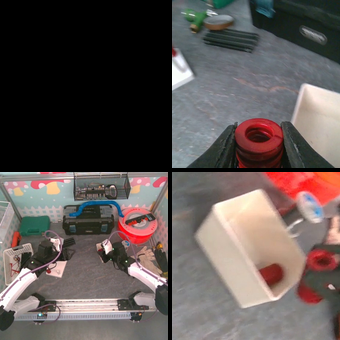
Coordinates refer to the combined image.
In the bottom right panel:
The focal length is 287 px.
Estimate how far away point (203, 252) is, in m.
0.414
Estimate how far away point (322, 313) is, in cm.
52.7
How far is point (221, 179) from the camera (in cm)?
49.9
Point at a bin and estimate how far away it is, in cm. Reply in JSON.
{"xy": [232, 242], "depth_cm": 37.1}
